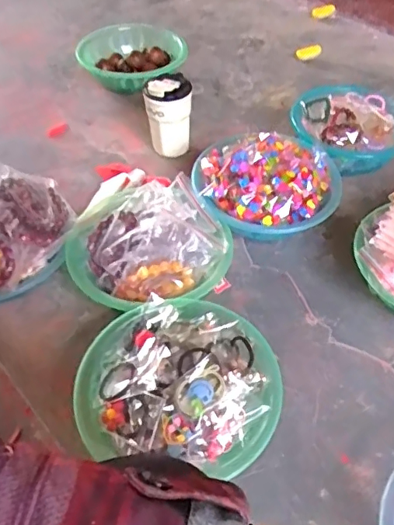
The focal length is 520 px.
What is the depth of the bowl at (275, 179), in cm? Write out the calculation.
Opposite edges: (191, 186), (342, 186)
Actual span ≈ 25.0 cm
Span in the image = 342 - 191 = 151 px
Distance = focal length × actual span / span in the image = 520 × 25.0 / 151 = 86.1 cm
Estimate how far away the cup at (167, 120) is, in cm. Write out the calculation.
Opposite edges: (168, 73), (168, 158)
Actual span ≈ 15.7 cm
Span in the image = 158 - 73 = 85 px
Distance = focal length × actual span / span in the image = 520 × 15.7 / 85 = 96.0 cm
